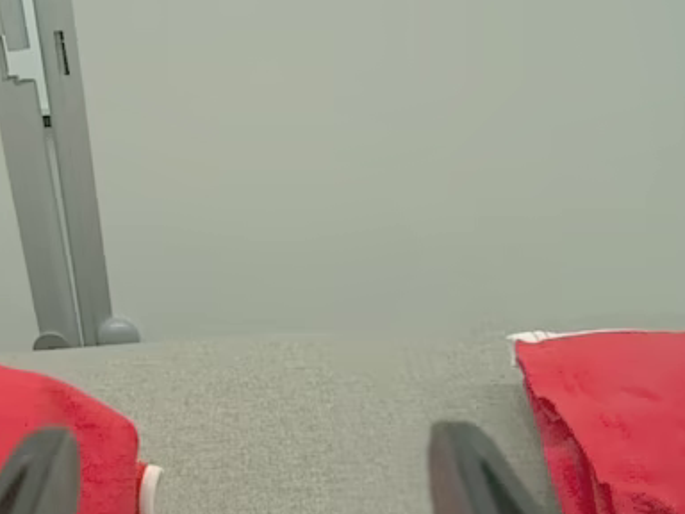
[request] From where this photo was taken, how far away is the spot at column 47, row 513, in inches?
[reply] Its depth is about 4 inches.
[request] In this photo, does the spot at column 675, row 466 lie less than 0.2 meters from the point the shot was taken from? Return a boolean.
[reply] False
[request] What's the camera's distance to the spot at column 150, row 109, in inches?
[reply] About 27 inches.
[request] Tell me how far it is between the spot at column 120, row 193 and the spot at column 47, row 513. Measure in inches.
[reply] It's about 25 inches.
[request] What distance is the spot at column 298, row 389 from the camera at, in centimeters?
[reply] The camera is 41 centimeters from the spot at column 298, row 389.
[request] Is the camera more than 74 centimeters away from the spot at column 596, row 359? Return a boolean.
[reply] False
